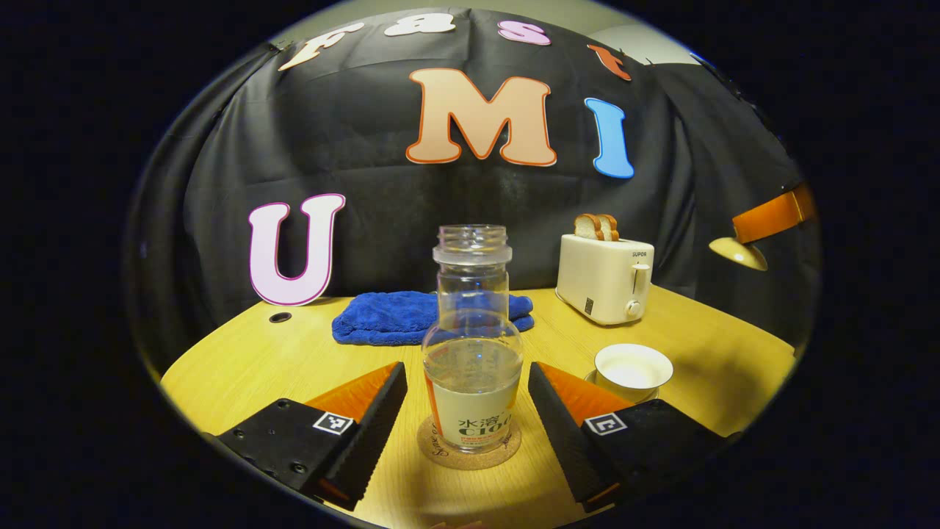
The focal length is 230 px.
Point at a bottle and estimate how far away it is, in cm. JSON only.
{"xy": [471, 346], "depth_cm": 10.5}
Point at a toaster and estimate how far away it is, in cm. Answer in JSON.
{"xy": [605, 267], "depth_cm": 33.3}
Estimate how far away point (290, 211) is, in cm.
41.5
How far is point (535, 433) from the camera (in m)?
0.149
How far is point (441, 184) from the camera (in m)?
0.455
